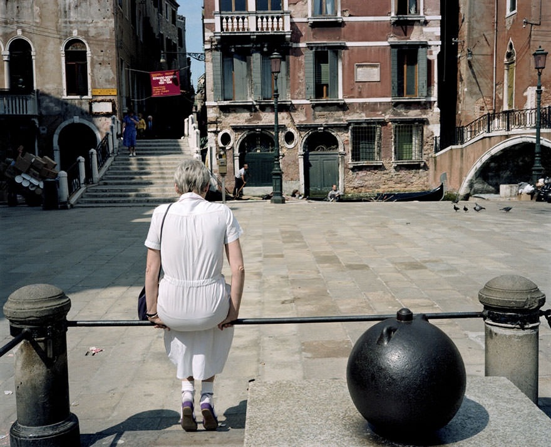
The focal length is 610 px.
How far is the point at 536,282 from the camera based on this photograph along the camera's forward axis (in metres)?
7.84

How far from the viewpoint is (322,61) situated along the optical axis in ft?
91.4

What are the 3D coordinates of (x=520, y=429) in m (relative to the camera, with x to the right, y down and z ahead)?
(1.21, 1.01, 2.99)

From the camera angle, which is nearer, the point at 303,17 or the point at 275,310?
the point at 275,310

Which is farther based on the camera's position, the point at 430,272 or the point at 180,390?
the point at 430,272

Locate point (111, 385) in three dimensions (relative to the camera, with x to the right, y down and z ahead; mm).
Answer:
(-1307, 1292, 4859)

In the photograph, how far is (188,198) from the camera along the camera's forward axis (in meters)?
3.58

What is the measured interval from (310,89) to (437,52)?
6215 mm

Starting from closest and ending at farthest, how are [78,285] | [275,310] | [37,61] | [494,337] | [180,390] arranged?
[494,337] → [180,390] → [275,310] → [78,285] → [37,61]

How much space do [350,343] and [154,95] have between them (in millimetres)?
24634

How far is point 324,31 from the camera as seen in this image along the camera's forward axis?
90.8ft

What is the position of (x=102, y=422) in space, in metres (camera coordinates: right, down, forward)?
(-1.18, 1.36, 4.16)

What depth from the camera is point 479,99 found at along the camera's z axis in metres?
28.6

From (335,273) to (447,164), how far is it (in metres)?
20.1

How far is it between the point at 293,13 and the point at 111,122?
9.43m

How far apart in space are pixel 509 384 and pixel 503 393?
162 mm

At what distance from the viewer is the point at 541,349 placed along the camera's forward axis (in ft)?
17.7

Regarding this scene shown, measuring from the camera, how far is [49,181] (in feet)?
62.3

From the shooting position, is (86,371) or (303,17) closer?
(86,371)

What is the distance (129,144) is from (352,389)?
22.7 metres

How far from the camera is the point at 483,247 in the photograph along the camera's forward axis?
418 inches

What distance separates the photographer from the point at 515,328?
11.9ft

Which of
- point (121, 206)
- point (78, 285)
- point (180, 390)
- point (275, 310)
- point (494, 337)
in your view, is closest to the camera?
point (494, 337)
